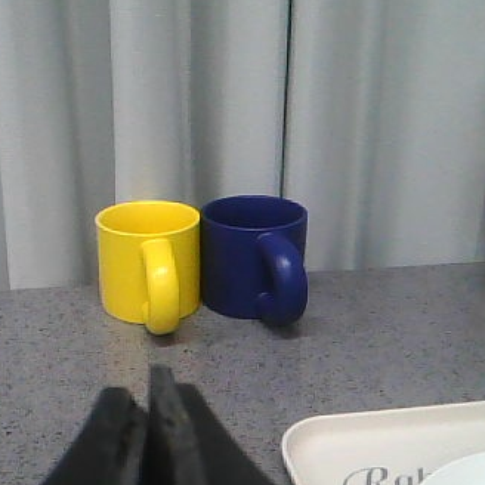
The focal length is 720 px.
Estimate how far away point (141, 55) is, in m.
0.602
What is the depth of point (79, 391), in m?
0.512
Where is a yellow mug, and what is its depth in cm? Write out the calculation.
Pixel: (148, 238)
Opposite edges: (99, 267), (198, 267)
Size in pixels = 198 - 99 = 99 px
Actual size: about 8.3 cm
Distance from the camera = focal length * actual size / size in pixels = 720 * 8.3 / 99 = 60.4 cm
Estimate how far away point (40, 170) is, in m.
0.643
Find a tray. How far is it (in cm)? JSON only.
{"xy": [355, 465], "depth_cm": 42.5}
